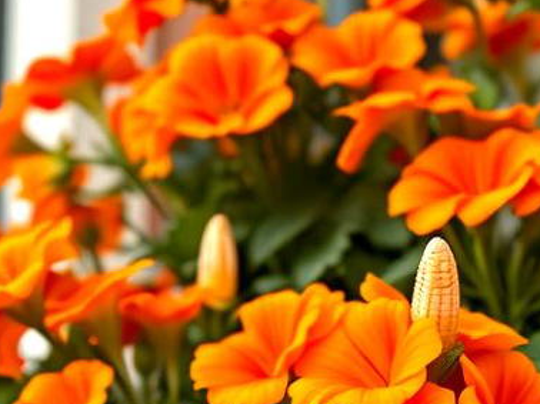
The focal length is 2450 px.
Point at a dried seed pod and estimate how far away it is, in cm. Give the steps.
Position in the image: (437, 290)
Edges: (433, 236), (445, 347)
Span in the image = √((445 − 433)² + (347 − 236)²) = 112 px
Physical span ≈ 3.2 cm
Depth = focal length × physical span ÷ span in the image = 2450 × 3.2 ÷ 112 = 70.0 cm
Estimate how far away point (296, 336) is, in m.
0.730
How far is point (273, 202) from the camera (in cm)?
88.7
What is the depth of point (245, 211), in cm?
90.0
